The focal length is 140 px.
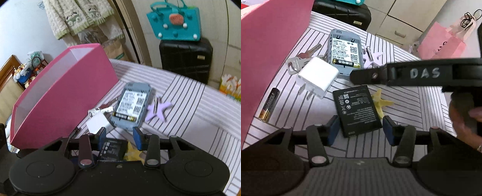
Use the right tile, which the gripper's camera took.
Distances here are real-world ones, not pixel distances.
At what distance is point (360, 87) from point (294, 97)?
0.285 feet

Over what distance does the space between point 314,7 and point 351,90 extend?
654mm

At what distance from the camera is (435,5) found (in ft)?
2.52

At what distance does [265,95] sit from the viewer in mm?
145

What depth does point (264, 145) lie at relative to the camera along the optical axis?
0.06 meters

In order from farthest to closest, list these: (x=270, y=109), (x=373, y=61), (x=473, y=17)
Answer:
(x=473, y=17)
(x=373, y=61)
(x=270, y=109)

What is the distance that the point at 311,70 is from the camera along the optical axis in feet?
0.55

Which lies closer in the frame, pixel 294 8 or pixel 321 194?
pixel 321 194

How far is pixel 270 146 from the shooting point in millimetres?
63

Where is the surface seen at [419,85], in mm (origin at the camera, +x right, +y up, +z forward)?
(38, 8, 87)

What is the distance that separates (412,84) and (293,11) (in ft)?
0.51

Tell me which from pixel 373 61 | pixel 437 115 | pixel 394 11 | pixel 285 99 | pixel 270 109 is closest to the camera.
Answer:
pixel 270 109

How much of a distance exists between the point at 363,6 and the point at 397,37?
16.65 inches

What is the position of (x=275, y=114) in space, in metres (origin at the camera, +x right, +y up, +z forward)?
(-0.098, -0.021, 0.142)

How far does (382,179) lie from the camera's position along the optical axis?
0.158 ft

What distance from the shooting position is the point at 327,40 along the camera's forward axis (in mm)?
243

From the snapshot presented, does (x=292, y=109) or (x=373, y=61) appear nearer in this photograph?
(x=292, y=109)

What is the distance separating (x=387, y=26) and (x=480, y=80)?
1.03 m

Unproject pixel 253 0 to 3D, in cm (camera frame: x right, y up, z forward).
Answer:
(-21.8, 18.8, 17.1)

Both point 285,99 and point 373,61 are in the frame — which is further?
point 373,61

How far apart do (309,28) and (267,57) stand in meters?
0.15

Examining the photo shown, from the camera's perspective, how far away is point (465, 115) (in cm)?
11.0

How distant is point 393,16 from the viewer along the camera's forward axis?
2.882 feet
